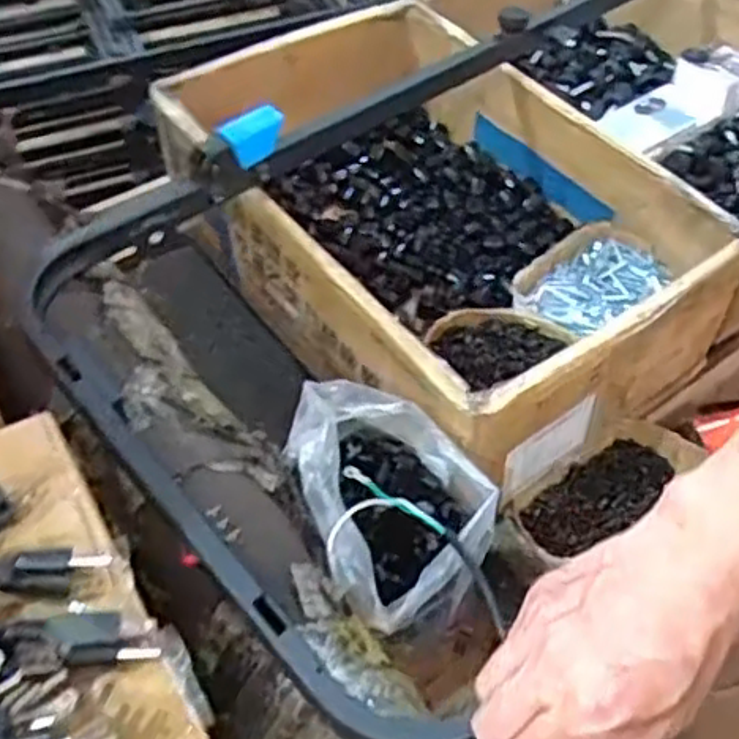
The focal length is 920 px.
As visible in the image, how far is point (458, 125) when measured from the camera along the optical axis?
1122 millimetres

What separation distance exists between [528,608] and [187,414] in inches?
12.61

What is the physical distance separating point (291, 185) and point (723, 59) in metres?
0.560

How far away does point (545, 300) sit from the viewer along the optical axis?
35.16 inches

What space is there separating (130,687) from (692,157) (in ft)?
2.879

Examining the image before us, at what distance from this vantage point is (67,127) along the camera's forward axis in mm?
1842

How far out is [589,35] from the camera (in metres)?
1.274

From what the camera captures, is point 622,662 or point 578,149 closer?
point 622,662

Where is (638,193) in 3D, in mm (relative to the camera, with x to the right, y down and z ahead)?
(266, -174, 885)

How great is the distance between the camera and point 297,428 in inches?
27.87

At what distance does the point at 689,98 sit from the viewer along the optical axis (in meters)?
1.135

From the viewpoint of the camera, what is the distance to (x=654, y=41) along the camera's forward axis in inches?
46.47

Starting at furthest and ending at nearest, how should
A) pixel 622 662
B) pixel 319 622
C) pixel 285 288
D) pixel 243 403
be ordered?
1. pixel 243 403
2. pixel 285 288
3. pixel 319 622
4. pixel 622 662

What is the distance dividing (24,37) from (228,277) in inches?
58.43

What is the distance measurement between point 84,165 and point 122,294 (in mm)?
1247

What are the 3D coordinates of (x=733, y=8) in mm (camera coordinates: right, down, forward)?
(460, -456, 1108)

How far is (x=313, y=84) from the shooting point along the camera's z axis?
103.8cm

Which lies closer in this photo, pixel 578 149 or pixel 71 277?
pixel 71 277

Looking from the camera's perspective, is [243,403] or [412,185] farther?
[412,185]

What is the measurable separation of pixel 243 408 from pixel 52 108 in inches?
45.21

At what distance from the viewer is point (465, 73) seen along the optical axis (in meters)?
0.965

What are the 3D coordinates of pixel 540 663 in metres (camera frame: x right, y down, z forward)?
(0.079, 0.134, 0.426)

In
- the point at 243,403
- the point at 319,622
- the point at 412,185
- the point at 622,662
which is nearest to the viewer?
the point at 622,662
